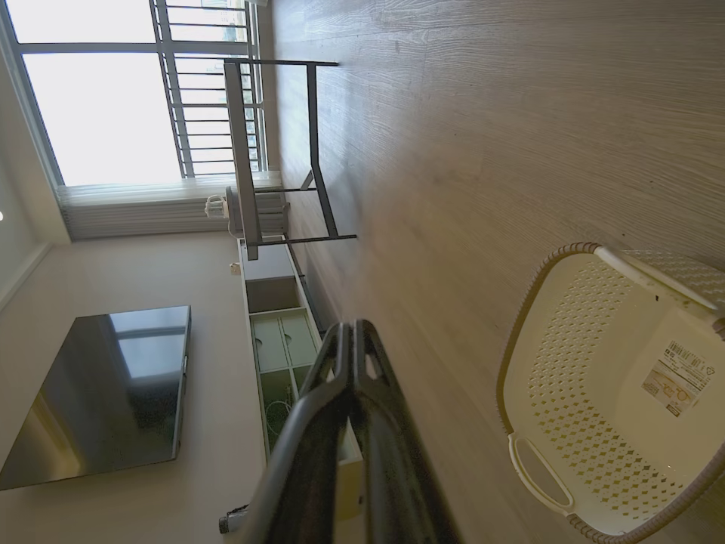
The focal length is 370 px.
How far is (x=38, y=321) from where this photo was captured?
2335mm

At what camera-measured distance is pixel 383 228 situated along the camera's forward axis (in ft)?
4.268

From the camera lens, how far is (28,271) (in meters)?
2.774

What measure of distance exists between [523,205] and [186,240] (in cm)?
333.3

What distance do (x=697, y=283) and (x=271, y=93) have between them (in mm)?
3521

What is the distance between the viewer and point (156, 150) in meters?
3.309

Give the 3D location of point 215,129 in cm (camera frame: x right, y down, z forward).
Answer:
(-135.5, -131.9, 338.5)

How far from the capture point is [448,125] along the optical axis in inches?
33.59

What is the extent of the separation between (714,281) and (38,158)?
3948 millimetres

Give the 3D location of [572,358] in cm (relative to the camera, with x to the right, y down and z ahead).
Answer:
(26.4, 10.8, 47.4)

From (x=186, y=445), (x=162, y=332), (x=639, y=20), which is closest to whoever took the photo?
(x=639, y=20)

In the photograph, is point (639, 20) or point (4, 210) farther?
point (4, 210)

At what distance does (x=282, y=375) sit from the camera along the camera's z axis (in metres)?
1.689

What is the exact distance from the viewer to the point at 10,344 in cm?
212.8

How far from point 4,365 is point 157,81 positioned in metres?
2.404

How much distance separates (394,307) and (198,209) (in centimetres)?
284.8

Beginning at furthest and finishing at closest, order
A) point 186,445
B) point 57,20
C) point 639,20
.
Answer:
1. point 57,20
2. point 186,445
3. point 639,20

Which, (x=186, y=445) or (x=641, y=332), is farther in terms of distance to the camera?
(x=186, y=445)

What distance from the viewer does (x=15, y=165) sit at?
2.788 metres

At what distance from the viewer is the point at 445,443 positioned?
3.375ft

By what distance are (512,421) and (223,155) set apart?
3644 millimetres

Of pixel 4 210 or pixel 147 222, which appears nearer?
pixel 4 210

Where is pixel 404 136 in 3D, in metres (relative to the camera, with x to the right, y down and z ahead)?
(0.122, -0.391, 1.076)
